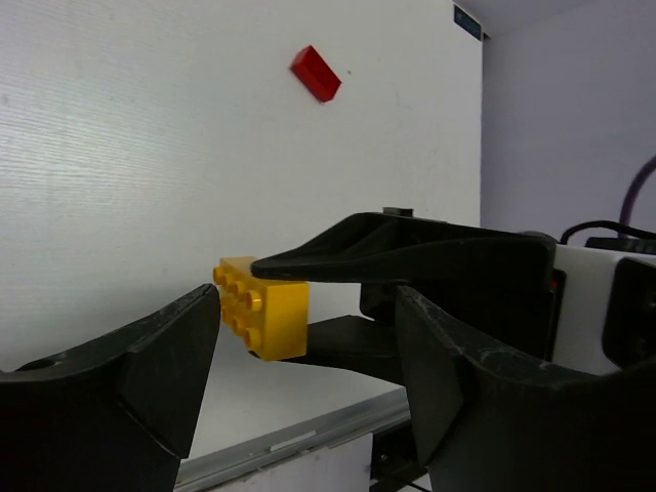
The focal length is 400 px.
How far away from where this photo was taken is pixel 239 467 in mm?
468

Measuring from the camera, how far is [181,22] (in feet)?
1.337

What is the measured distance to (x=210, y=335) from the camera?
0.139 metres

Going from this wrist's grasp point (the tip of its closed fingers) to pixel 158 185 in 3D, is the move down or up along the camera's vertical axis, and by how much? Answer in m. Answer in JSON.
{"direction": "up", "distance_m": 0.081}

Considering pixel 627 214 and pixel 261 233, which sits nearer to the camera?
pixel 261 233

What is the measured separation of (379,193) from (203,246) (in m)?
0.298

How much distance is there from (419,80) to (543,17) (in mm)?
337

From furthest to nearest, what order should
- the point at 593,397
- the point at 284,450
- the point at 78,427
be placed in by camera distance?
1. the point at 284,450
2. the point at 78,427
3. the point at 593,397

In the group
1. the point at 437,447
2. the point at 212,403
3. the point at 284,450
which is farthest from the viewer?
the point at 284,450

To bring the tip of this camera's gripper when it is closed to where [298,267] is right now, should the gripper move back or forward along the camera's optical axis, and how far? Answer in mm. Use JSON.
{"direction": "forward", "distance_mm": 22}

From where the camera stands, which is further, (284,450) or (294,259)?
(284,450)

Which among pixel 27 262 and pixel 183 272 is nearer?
pixel 27 262

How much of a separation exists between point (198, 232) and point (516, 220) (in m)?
0.670

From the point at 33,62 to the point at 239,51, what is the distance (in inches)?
7.98

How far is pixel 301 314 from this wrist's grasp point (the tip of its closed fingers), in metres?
0.024

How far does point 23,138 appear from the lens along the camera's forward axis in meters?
0.324

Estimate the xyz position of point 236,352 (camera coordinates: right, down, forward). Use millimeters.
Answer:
(-96, 117, 460)

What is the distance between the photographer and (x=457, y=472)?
0.082 metres

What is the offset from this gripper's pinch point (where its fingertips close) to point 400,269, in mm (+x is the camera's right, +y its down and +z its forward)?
(39, -9, 22)

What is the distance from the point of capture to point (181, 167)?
1.355ft

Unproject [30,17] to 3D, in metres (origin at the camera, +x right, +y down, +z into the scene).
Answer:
(-0.237, -0.190, 0.326)

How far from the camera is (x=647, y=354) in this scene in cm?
14.3

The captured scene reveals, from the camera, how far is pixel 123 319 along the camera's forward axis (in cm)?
38.0

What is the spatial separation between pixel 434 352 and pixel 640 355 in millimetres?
104

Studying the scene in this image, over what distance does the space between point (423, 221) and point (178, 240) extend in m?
0.293

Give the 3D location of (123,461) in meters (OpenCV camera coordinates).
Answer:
(-0.039, 0.042, 0.079)

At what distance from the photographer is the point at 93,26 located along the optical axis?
0.355 m
